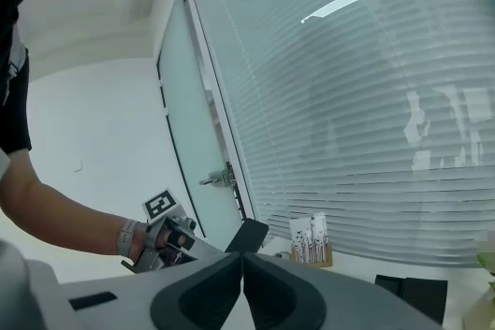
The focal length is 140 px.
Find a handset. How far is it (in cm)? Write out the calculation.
Location: (246, 234)
Edges: (237, 232), (260, 246)
Size in the image = √((260 - 237)² + (246 - 232)²) = 27 px
Real size ≈ 4.5 cm
Depth = focal length × real size / size in the image = 140 × 4.5 / 27 = 23.3 cm
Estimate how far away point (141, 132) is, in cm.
112.6
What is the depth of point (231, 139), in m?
0.56
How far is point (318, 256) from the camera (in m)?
0.32
